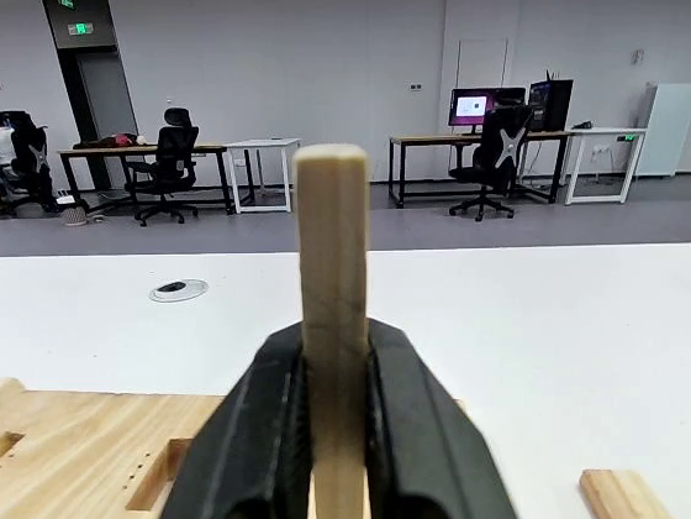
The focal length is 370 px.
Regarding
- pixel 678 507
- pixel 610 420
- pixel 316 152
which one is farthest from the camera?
pixel 610 420

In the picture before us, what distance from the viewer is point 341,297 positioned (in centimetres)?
7.0

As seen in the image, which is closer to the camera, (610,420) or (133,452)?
(133,452)

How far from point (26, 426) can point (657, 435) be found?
304 millimetres

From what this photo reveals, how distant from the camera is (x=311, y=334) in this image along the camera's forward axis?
71mm

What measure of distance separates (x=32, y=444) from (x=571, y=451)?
9.67 inches

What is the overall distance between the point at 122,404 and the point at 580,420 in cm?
23.4

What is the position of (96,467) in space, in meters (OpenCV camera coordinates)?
(-0.098, 0.082, 0.141)

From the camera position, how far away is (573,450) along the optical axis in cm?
17.7

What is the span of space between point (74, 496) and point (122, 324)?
214 millimetres

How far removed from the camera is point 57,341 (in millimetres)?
301

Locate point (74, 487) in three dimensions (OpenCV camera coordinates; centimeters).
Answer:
(-10.2, 8.6, 13.4)

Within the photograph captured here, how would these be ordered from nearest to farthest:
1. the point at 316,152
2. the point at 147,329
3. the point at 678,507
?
1. the point at 316,152
2. the point at 678,507
3. the point at 147,329

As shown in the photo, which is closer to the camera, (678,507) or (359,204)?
(359,204)

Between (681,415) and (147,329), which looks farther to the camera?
(147,329)

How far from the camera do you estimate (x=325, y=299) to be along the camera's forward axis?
7.0 centimetres

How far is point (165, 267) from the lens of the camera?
17.32 inches

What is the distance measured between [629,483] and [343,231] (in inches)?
6.71

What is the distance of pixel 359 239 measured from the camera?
6.9 centimetres

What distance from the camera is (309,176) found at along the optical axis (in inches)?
2.67

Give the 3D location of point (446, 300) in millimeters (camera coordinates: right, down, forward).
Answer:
(90, 38, 332)

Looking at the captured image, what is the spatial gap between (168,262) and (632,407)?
0.461 meters

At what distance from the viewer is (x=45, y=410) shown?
0.170 meters
